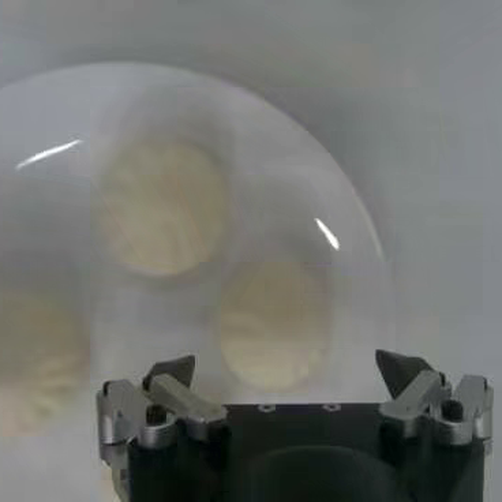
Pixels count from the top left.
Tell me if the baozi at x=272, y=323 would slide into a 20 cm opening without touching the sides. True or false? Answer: True.
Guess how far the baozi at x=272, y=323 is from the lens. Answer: 300 mm.
